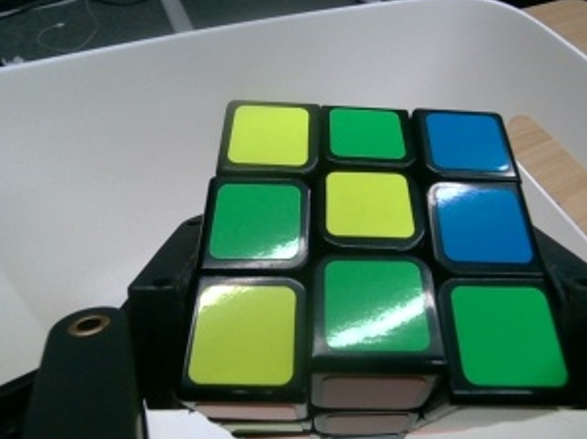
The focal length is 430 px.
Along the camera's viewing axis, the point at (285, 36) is 0.182 meters out.
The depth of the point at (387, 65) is 0.215 meters.
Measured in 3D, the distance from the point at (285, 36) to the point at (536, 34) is 0.114 meters.
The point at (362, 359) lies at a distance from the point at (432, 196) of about 0.035 meters.
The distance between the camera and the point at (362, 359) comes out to 0.065 meters.
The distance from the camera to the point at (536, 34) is 0.187 meters.
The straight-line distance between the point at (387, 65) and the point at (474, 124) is 0.137 meters.
